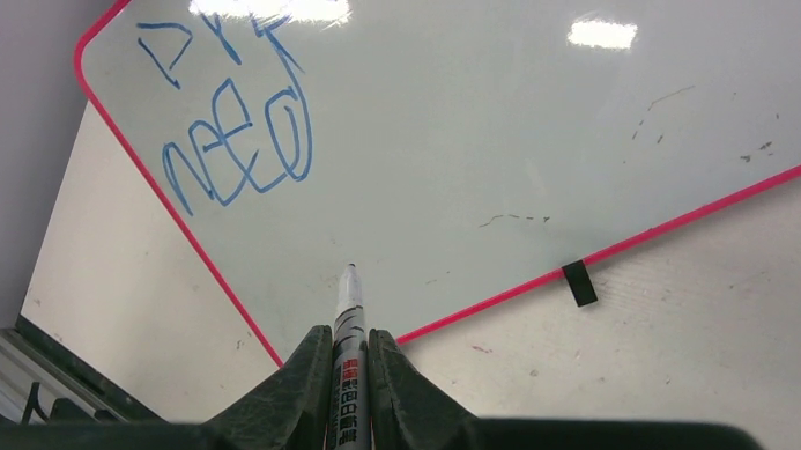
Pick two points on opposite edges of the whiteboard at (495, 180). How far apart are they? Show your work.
Physical span ≈ 41.8 cm
Opposite edges: (149, 180), (784, 180)
Span in the image = 784 − 149 = 635 px
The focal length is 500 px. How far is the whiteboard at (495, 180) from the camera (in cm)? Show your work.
Distance from the camera = focal length × physical span ÷ span in the image = 500 × 41.8 ÷ 635 = 32.9 cm
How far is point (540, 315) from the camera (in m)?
0.35
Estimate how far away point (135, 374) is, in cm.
54.1
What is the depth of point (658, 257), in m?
0.32
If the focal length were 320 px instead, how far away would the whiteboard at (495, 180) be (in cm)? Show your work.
Distance from the camera = focal length × physical span ÷ span in the image = 320 × 41.8 ÷ 635 = 21.1 cm
